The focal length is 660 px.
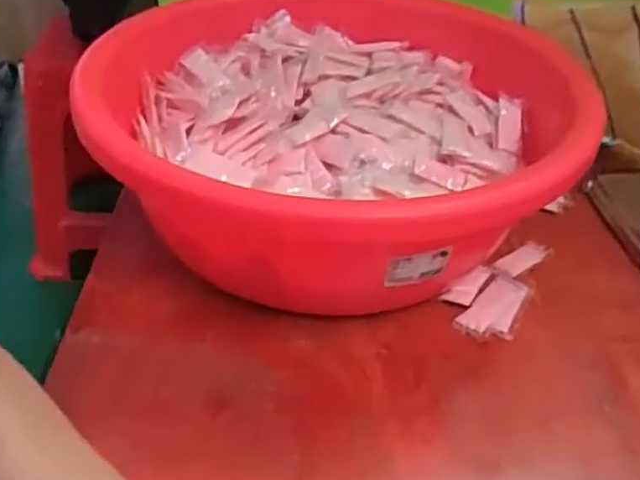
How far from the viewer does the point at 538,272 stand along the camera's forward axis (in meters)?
0.441

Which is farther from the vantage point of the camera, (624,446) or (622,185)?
(622,185)

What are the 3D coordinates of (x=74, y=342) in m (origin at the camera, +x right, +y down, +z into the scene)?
(-0.148, 0.062, 0.395)

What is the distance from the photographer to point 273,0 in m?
0.515

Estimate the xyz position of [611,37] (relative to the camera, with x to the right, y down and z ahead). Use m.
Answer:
(0.200, -0.139, 0.460)

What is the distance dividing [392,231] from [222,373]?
14.3cm

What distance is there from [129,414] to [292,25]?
31.8cm

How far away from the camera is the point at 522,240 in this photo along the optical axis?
18.13 inches

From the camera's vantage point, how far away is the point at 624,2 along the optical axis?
418mm

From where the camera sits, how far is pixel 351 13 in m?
0.516

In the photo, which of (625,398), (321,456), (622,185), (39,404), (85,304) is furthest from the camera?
(622,185)

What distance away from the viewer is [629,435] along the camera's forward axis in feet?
1.172

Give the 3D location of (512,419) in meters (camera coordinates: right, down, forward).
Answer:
(0.102, 0.094, 0.360)

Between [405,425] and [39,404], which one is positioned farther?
[405,425]

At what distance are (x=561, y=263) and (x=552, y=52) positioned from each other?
138mm

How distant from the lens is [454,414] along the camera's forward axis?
0.363 meters

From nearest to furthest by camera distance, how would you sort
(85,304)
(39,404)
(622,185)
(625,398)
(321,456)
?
(39,404)
(321,456)
(625,398)
(85,304)
(622,185)

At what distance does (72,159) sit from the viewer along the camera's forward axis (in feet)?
4.213

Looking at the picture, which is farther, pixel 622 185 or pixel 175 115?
pixel 622 185

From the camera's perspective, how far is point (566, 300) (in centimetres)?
42.6

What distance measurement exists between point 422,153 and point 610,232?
0.172m

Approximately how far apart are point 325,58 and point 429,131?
104 mm

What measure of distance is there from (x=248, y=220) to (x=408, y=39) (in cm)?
26.4
